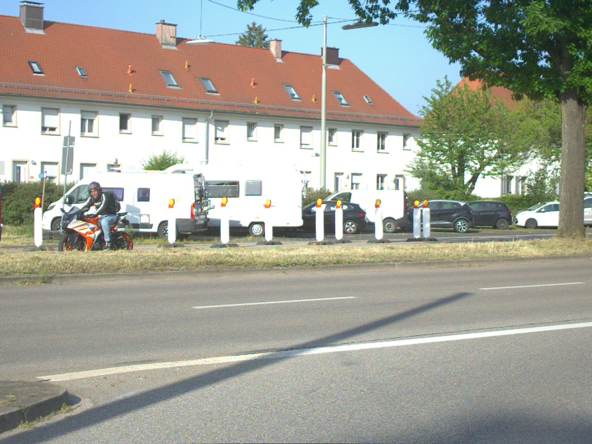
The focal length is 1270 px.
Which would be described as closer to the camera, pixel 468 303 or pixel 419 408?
pixel 419 408

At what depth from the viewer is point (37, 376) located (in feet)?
34.0

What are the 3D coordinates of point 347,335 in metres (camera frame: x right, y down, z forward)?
(0.56, 1.23, 13.89)

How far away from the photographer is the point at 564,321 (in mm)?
16079

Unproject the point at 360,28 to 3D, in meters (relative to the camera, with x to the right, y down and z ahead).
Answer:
(1.81, -5.41, 35.68)

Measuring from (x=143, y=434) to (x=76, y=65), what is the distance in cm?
6415

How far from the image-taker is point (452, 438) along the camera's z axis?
8.30 metres

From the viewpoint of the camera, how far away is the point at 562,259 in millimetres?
27895

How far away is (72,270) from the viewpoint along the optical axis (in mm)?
19240

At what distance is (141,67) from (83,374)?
64067 millimetres

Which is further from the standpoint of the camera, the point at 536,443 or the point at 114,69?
the point at 114,69

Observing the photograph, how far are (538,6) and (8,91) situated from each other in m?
41.1

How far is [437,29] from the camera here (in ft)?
101

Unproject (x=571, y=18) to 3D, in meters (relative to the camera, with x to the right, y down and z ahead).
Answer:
(6.31, -4.63, 29.09)

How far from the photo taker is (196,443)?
7878 mm

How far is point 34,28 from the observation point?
70665mm

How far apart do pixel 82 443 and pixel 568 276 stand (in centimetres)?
1787

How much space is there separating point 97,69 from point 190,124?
6.38m

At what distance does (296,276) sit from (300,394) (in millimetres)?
12247

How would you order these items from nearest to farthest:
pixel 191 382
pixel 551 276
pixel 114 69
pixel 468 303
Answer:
pixel 191 382, pixel 468 303, pixel 551 276, pixel 114 69

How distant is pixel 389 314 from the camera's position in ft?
53.1

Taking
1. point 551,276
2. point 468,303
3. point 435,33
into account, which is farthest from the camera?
point 435,33

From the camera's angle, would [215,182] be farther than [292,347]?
Yes
